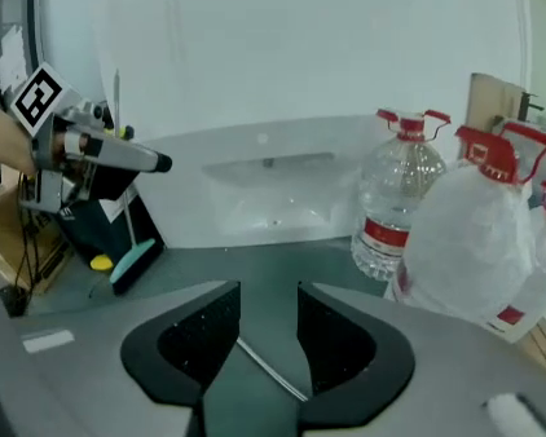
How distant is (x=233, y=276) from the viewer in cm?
72.5

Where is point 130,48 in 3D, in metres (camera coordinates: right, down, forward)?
(-0.573, -0.653, 0.475)

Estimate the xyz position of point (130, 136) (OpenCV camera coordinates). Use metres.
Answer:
(-0.594, -0.323, 0.641)

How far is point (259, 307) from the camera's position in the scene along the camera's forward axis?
0.620 meters

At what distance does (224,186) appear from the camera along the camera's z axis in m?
0.670

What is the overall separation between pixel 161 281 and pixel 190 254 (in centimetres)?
17.2

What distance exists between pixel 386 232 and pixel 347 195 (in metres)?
0.231

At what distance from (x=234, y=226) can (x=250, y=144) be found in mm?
360

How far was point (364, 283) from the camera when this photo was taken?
25.04 inches

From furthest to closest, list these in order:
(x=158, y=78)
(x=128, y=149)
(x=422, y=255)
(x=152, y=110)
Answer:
(x=152, y=110)
(x=158, y=78)
(x=422, y=255)
(x=128, y=149)

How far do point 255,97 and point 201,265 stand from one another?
0.705 metres

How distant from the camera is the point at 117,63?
501 mm

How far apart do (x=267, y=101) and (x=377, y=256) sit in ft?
2.192

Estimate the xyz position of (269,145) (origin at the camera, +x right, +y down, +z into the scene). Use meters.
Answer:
(-0.009, -0.222, 0.561)

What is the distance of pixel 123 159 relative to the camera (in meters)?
0.156

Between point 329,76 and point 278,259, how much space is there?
29.03 inches

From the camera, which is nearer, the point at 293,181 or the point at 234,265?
the point at 293,181

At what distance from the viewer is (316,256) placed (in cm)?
76.2

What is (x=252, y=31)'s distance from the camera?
19.49 inches

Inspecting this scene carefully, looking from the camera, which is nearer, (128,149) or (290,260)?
(128,149)

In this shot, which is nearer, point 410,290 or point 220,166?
point 410,290

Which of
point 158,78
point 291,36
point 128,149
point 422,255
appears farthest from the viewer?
point 158,78

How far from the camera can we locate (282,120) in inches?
20.20
